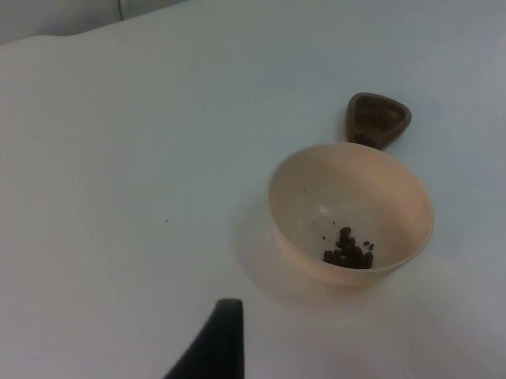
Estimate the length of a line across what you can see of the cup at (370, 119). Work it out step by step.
True size ≈ 7.1 cm
Endpoints: (346, 113), (405, 129)
Size in pixels = √((405 − 346)² + (129 − 113)²) = 61 px
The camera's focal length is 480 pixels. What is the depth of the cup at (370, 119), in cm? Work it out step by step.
Depth = focal length × true size ÷ size in pixels = 480 × 7.1 ÷ 61 = 55.9 cm
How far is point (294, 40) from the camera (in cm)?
71.0
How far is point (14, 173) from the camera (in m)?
0.516
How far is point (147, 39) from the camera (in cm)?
69.4
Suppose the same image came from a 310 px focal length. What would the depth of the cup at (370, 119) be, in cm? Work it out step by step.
Depth = focal length × true size ÷ size in pixels = 310 × 7.1 ÷ 61 = 36.1 cm
